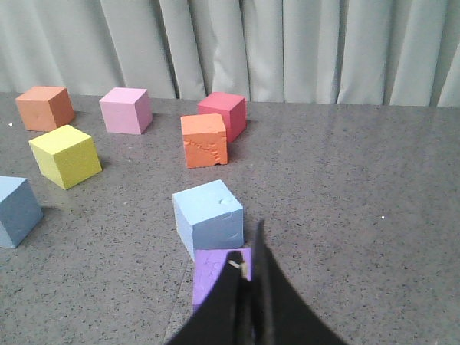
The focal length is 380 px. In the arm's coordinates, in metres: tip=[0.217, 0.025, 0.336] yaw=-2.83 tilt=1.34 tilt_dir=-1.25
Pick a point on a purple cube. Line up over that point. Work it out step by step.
Purple cube: at (210, 260)
Going straight down, the gripper lands: below the picture
Offset right in the picture: about -0.044 m
Offset up in the picture: about 0.167 m
Picture right, in the arm's axes = (cos(yaw), sin(yaw)) = (cos(-2.83), sin(-2.83)) = (-0.952, -0.307)
Picture up, in the arm's axes = (-sin(yaw), cos(yaw)) = (0.307, -0.952)
Move = offset right * picture right + offset up * picture up = -0.044 * (-0.952, -0.307) + 0.167 * (0.307, -0.952) = (0.093, -0.145) m
Target = tip + move = (0.217, 0.025) + (0.093, -0.145) = (0.310, -0.120) m
Length of the move = sqrt(0.093^2 + (-0.145)^2) = 0.172 m
Lined up to begin with (within 0.02 m)? 0.172 >= 0.02, so no
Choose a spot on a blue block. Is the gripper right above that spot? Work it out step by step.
Blue block: at (21, 212)
Going straight down, the gripper lands: below the picture
Offset right in the picture: about -0.279 m
Offset up in the picture: about 0.271 m
Picture right, in the arm's axes = (cos(yaw), sin(yaw)) = (cos(-2.83), sin(-2.83)) = (-0.952, -0.307)
Picture up, in the arm's axes = (-sin(yaw), cos(yaw)) = (0.307, -0.952)
Move = offset right * picture right + offset up * picture up = -0.279 * (-0.952, -0.307) + 0.271 * (0.307, -0.952) = (0.349, -0.172) m
Target = tip + move = (0.217, 0.025) + (0.349, -0.172) = (0.566, -0.147) m
Length of the move = sqrt(0.349^2 + (-0.172)^2) = 0.389 m
Lined up (within 0.02 m)? 0.389 >= 0.02, so no
